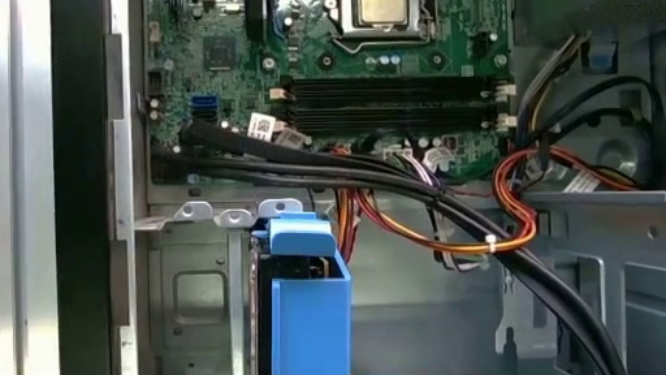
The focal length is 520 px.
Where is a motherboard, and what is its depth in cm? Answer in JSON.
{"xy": [327, 12], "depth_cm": 34.3}
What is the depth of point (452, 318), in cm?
36.1
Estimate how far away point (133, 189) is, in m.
0.194
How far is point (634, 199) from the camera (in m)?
0.232
